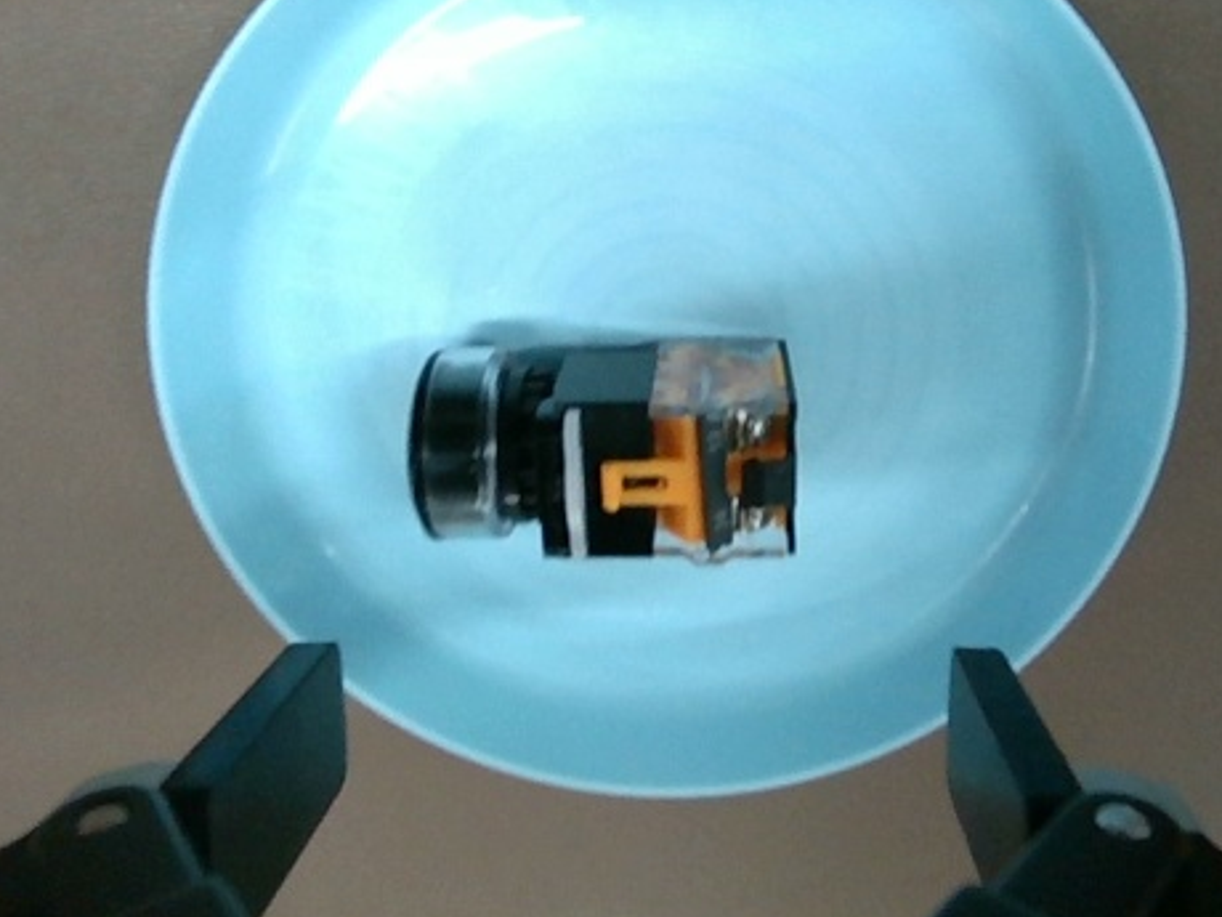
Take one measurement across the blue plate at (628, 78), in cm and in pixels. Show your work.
Real span ≈ 18.3 cm
Edges: (150, 309), (1183, 309)
Span in the image = 1183 − 150 = 1033 px
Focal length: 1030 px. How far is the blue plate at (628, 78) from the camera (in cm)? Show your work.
Depth = focal length × real span / span in the image = 1030 × 18.3 / 1033 = 18.2 cm
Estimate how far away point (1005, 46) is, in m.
0.176
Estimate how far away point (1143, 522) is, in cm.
21.8
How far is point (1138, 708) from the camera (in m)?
0.233
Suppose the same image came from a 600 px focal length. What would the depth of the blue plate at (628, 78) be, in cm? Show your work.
Depth = focal length × real span / span in the image = 600 × 18.3 / 1033 = 10.6 cm
